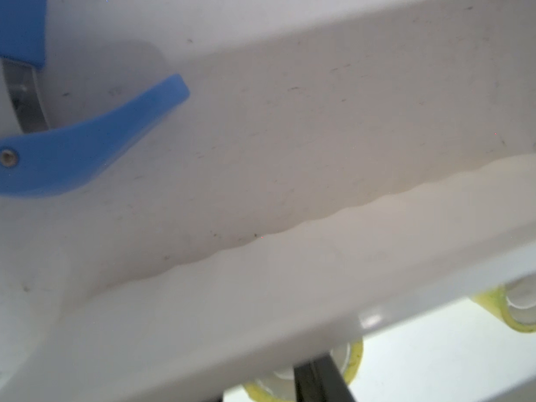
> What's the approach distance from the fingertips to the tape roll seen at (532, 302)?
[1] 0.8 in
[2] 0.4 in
[1] 0.8 in
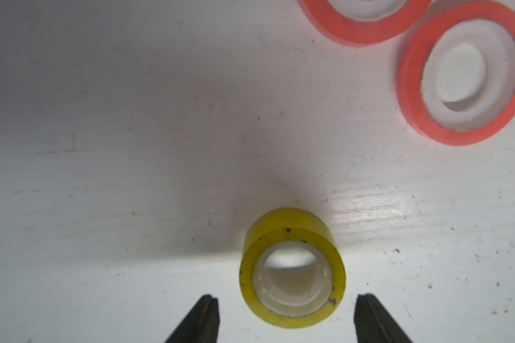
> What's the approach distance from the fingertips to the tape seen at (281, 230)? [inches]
0.6 in
